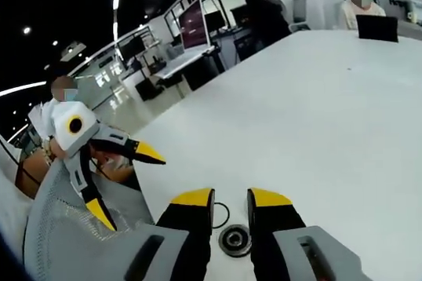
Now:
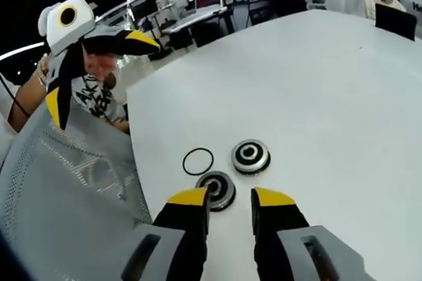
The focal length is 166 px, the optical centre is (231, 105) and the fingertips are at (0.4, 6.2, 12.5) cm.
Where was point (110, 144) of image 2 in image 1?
[123, 203]
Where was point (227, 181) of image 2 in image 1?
[246, 233]
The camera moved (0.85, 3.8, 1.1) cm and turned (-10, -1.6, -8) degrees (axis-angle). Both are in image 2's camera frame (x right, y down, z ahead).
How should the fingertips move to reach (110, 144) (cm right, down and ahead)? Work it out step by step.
Match in image 1: (123, 203)
Lens distortion: too large to triangulate
Depth ~ 23.5 cm
Right of the camera ~ -21.8 cm
Down from the camera ~ 6.9 cm
Offset = (right, down, depth) - fingertips = (-21.8, 6.9, 23.5) - (0.4, 6.2, 12.5) = (-22.2, 0.7, 11.0) cm
If I closed now, would that point be between the fingertips? no
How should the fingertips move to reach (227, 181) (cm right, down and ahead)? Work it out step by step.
Match in image 1: (246, 233)
Lens distortion: too large to triangulate
Depth ~ 15.6 cm
Right of the camera ~ -0.4 cm
Down from the camera ~ 7.7 cm
Offset = (right, down, depth) - fingertips = (-0.4, 7.7, 15.6) - (0.4, 6.2, 12.5) = (-0.8, 1.5, 3.1) cm
If I closed now, would that point be between the fingertips? no
